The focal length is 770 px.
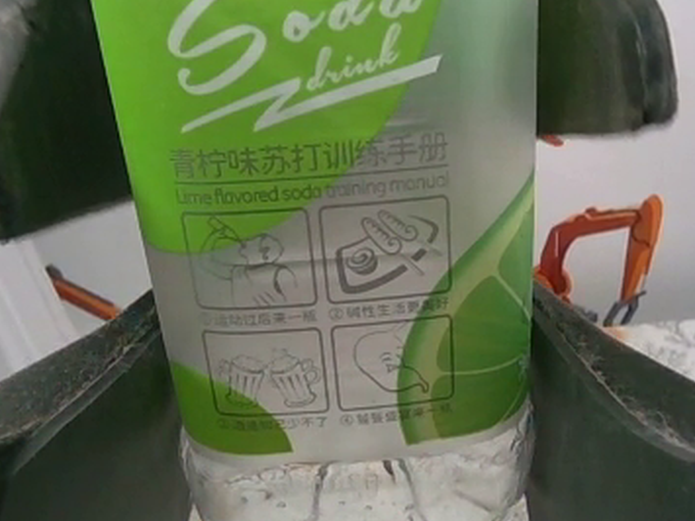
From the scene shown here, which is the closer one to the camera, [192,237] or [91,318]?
[192,237]

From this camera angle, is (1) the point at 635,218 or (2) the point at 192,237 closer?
(2) the point at 192,237

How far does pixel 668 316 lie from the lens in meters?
0.852

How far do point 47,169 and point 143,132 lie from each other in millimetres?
15

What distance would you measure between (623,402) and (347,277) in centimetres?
3.5

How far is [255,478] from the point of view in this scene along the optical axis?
0.111 m

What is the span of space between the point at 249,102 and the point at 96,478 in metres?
0.044

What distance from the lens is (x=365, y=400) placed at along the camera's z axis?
0.346ft

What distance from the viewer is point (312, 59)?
0.277 feet

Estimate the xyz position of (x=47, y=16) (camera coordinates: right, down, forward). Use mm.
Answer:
(-37, -30, 93)

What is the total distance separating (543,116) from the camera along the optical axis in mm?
104

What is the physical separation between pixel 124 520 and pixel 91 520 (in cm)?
1.1

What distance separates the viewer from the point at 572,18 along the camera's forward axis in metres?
0.092

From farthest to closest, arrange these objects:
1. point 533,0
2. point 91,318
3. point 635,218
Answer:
point 91,318, point 635,218, point 533,0

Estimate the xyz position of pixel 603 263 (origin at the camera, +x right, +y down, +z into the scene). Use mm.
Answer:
(275, 3, 820)

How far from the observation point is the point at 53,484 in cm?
7.2

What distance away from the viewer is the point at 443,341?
4.04 inches

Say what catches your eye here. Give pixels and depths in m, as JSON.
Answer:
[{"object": "label", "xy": [327, 177], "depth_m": 0.091}]
